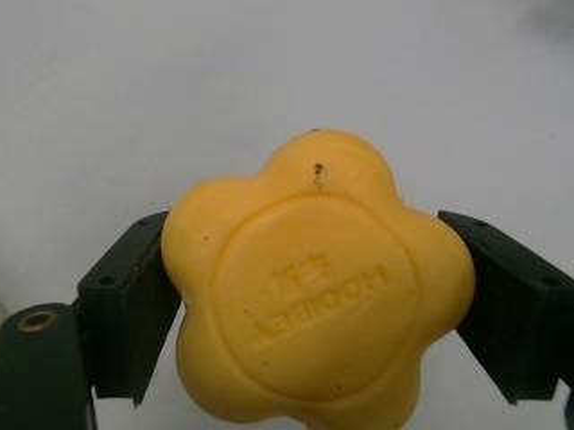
line length the surface at [162, 312] to the surface at [268, 45] = 17 centimetres
lens-to-surface at [512, 219] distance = 18 centimetres
depth order the surface at [162, 312] vs the surface at [268, 45] - farther = the surface at [268, 45]
the surface at [246, 362] camera distance = 7 centimetres
the surface at [9, 110] camera distance = 18 centimetres
distance the surface at [47, 214] to the surface at [246, 362] = 14 centimetres
point-to-point distance the surface at [226, 292]–the surface at [512, 219] = 15 centimetres
the surface at [226, 292] depth estimate = 7 centimetres
